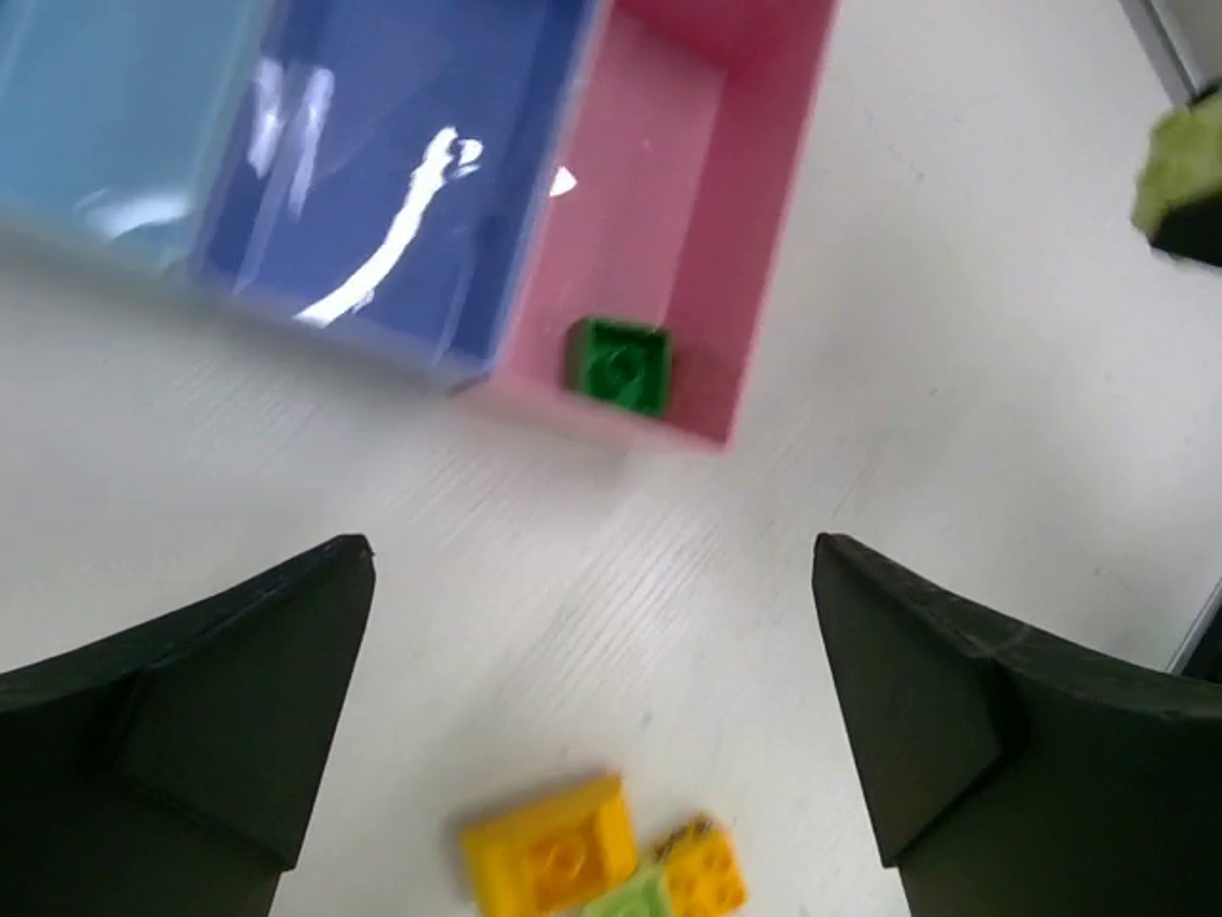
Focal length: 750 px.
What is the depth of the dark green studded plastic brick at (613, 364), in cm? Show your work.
True size ≈ 3.7 cm
Opposite edges: (567, 356), (670, 375)
Size in the image = √((670 − 567)² + (375 − 356)²) = 105 px
Distance from the camera = focal length × true size ÷ size in the image = 750 × 3.7 ÷ 105 = 26.4 cm
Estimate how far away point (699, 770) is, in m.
0.304
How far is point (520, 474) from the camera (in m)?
0.272
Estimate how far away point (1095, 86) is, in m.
0.387
